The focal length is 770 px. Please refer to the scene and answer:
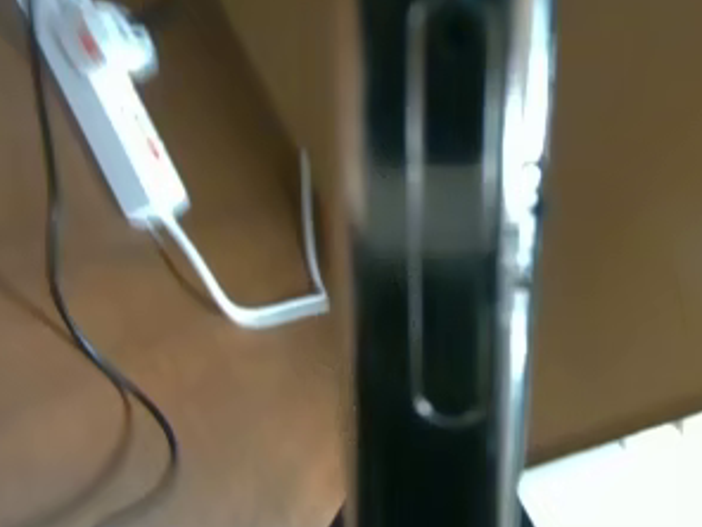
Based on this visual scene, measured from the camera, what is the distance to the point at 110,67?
0.566 m

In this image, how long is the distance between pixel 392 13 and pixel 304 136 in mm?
947

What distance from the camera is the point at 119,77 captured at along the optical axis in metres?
0.593

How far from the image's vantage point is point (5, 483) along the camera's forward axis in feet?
1.285

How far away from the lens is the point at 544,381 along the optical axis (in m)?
0.867

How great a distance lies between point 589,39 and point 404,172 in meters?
0.817

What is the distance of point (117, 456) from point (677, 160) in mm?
623

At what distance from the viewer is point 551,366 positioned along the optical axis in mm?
862

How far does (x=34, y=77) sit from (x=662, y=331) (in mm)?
656

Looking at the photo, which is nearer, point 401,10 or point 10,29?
point 401,10

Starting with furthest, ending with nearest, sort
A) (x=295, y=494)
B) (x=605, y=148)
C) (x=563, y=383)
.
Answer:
(x=563, y=383) > (x=605, y=148) > (x=295, y=494)

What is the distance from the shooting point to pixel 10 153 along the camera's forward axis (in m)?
0.497

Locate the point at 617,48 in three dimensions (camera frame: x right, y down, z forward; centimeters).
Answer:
(28.6, -23.0, 78.7)

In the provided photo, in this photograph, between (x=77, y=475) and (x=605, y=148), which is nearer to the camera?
(x=77, y=475)

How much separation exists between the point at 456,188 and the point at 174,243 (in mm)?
586

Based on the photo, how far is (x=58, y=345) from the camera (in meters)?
0.463

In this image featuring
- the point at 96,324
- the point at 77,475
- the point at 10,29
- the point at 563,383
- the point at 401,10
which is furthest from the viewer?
the point at 563,383

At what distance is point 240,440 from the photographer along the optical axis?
0.583 meters

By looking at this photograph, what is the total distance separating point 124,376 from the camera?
500 mm

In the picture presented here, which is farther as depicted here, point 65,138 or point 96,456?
point 65,138

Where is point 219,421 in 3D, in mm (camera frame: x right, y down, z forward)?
(-91, 111, 567)

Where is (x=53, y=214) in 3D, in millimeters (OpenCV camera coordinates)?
(-184, -31, 508)

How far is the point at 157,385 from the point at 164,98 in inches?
11.69
